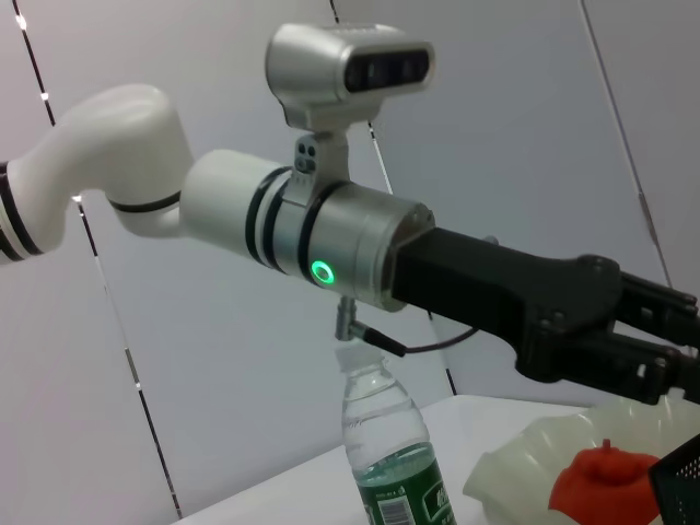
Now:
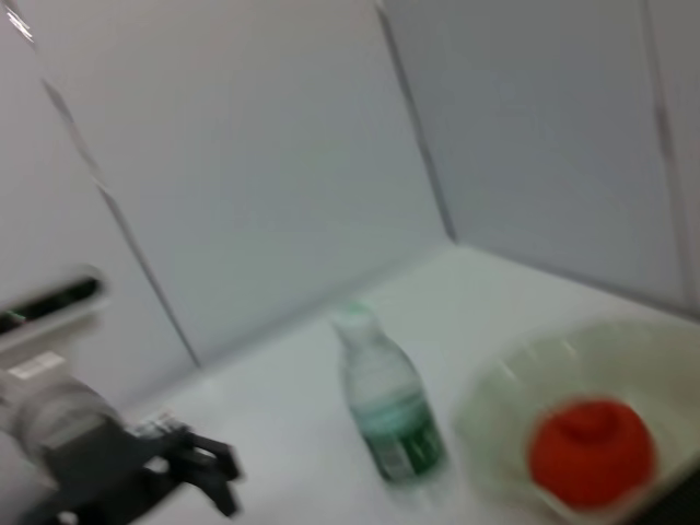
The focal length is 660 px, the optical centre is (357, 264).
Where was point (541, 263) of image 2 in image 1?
[553, 403]
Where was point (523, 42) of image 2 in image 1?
[516, 175]
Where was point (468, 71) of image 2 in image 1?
[468, 217]
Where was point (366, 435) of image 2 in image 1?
[369, 493]
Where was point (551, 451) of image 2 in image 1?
[574, 492]
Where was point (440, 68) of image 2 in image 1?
[442, 221]
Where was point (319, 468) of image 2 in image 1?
out of view
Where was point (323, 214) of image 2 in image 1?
[329, 363]
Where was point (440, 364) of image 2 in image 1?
[450, 485]
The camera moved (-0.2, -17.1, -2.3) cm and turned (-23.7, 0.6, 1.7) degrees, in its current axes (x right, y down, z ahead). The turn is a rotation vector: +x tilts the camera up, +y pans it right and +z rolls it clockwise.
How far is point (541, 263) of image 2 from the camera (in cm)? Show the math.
In image 1: (553, 403)
Lens distortion: small
Without the rotation = (553, 403) rotated by (23.7, -0.6, -1.7) degrees = (546, 120)
Shift in y = 120 - 263 = -143 px
Pixels from centre = 120 - 264 = -144 px
Depth = (focal length * move down - pixels from centre * move ahead) / shift = (660 * (-17.1) - (-144) * (-2.3)) / (-143) = (-11286 - 331.2) / (-143) = -11617.2 / (-143) = 81.2 cm
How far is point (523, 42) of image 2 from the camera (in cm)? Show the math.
In image 1: (516, 175)
Lens distortion: small
Without the rotation = (516, 175) rotated by (23.7, -0.6, -1.7) degrees = (526, -144)
Shift in y = -144 - 42 = -186 px
Pixels from centre = -144 - 264 = -408 px
Depth = (focal length * move down - pixels from centre * move ahead) / shift = (660 * (-17.1) - (-408) * (-2.3)) / (-186) = (-11286 - 938.4) / (-186) = -12224.4 / (-186) = 65.7 cm
